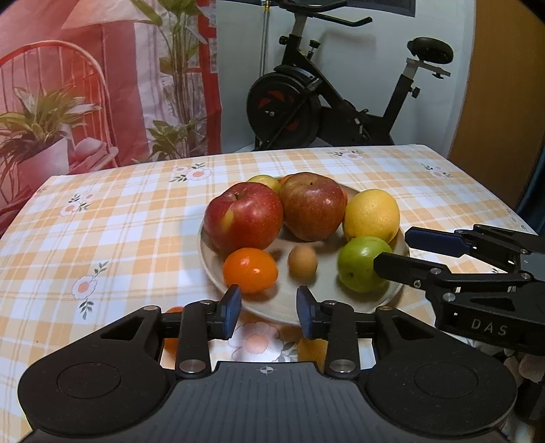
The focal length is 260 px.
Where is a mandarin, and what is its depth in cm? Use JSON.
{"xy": [249, 269], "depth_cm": 18.9}
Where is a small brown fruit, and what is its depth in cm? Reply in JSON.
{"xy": [302, 262], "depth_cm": 20.4}
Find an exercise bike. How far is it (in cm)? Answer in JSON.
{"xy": [306, 98], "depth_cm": 113.1}
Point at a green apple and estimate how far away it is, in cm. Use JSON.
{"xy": [357, 265], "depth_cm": 18.4}
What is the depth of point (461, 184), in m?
0.373
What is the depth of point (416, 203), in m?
0.315
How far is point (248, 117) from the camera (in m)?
1.423
